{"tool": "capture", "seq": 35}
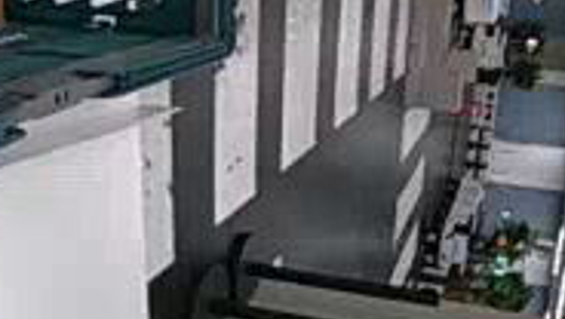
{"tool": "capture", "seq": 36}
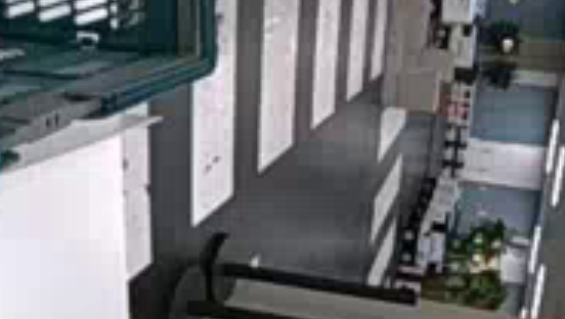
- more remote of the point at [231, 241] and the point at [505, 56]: The point at [505, 56].
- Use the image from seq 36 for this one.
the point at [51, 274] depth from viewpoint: 0.6 m.
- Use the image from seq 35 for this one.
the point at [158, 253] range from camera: 2.3 m.
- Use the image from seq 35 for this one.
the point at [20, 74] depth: 0.3 m.
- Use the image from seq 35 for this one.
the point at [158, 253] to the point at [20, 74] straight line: 2.0 m.
